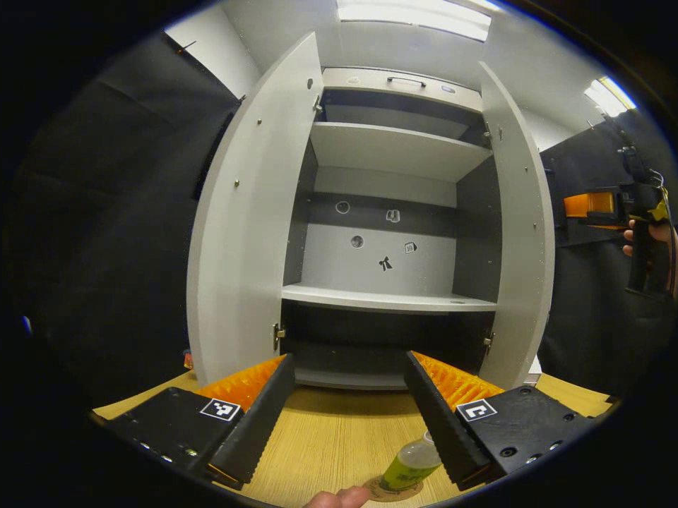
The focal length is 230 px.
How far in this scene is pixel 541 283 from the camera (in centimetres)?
25.2

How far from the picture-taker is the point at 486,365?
1.136 feet

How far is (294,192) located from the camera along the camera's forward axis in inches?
15.52

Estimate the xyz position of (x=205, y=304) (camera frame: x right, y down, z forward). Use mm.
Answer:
(-108, 45, 154)

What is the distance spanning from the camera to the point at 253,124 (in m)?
0.183

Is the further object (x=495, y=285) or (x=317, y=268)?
(x=317, y=268)

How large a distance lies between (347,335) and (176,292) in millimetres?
674

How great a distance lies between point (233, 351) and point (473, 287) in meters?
0.550

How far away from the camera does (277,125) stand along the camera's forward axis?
0.246 metres

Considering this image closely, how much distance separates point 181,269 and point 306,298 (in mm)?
671

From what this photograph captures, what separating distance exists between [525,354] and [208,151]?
1.275 metres

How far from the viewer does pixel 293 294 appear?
0.384 m

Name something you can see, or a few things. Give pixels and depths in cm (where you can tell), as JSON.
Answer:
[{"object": "round brown coaster", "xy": [375, 490]}, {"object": "small clear bottle", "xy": [410, 462]}, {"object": "white cabinet", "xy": [388, 212], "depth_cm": 65.0}]

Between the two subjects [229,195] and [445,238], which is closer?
[229,195]

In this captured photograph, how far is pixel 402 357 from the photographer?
1.705 ft

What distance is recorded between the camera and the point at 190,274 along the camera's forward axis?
0.146m

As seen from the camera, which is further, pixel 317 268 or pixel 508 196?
pixel 317 268

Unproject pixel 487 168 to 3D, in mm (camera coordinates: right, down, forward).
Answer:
(373, -249, 444)
